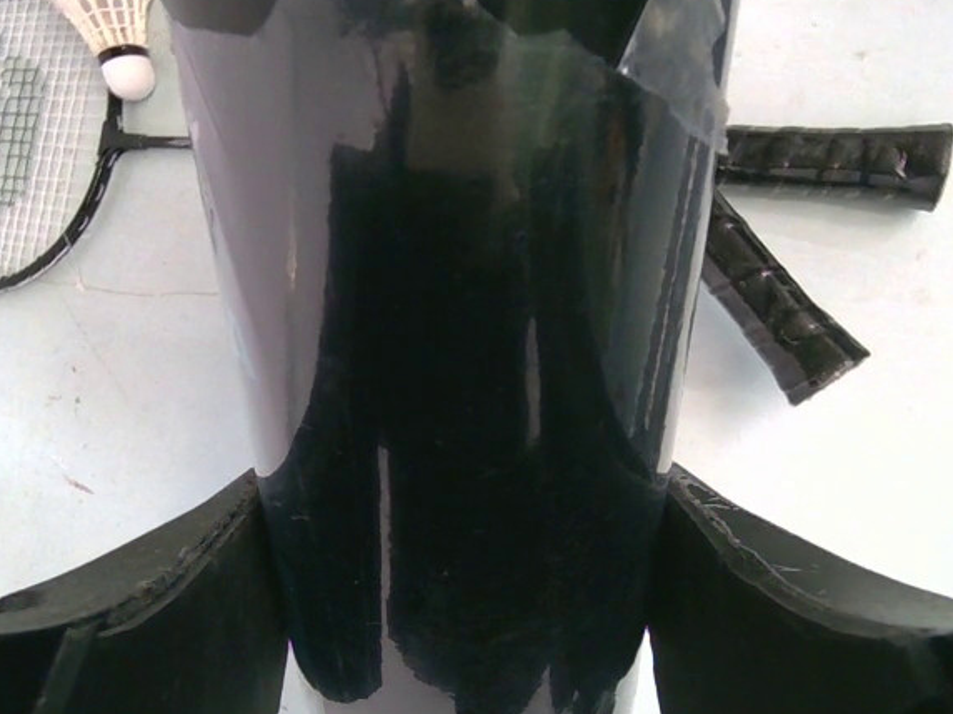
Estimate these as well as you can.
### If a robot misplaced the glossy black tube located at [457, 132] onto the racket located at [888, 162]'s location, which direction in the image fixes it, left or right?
left

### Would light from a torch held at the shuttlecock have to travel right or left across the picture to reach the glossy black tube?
right

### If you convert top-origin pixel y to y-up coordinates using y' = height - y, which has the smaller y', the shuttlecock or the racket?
the racket

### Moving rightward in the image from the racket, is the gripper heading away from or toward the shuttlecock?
away from

